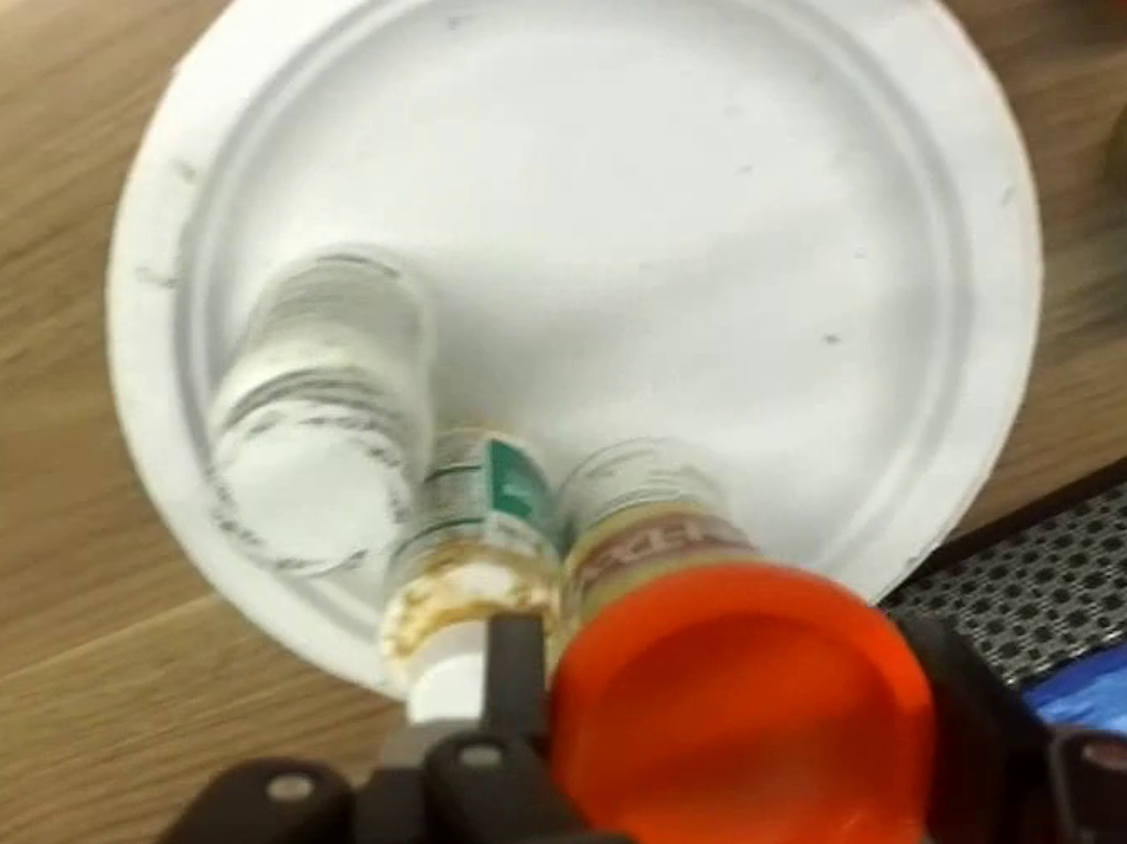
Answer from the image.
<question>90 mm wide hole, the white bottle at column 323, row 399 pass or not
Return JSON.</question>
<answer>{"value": true}</answer>
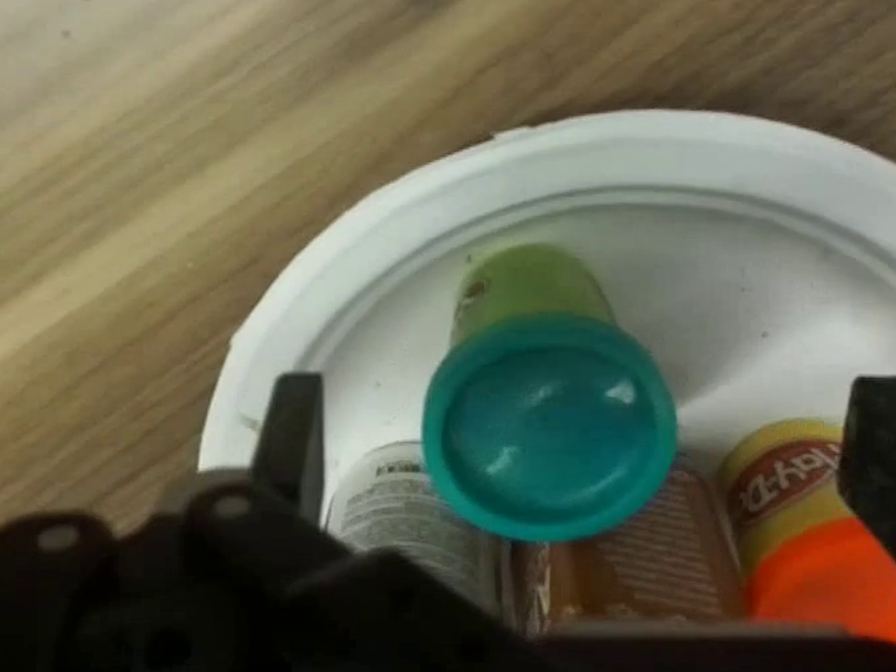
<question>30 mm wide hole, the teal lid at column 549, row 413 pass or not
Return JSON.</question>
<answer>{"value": false}</answer>
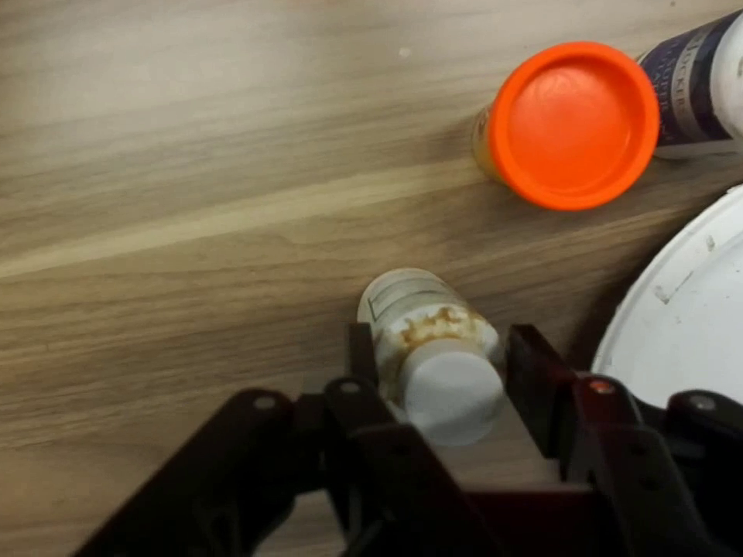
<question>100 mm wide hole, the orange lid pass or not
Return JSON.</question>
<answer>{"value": true}</answer>
